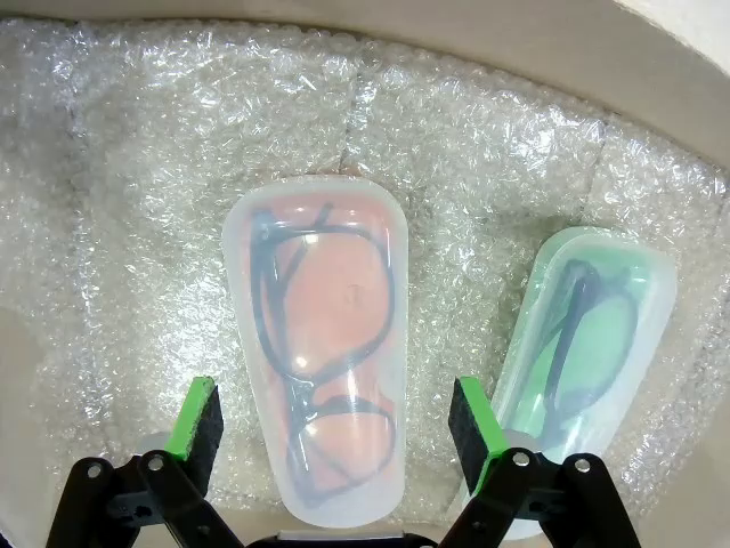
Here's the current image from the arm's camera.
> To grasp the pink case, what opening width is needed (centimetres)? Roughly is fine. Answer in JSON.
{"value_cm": 7}
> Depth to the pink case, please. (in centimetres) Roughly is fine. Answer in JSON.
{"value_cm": 16}
